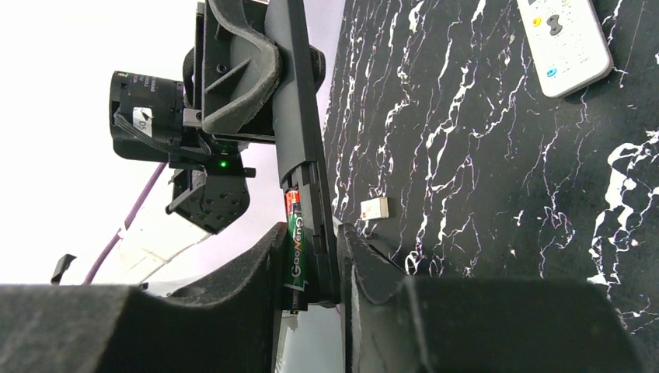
The straight-line distance between the gripper tips and the green battery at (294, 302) is 3.5 cm.
Measured from the fingertips, the remote is 26.7 cm away.
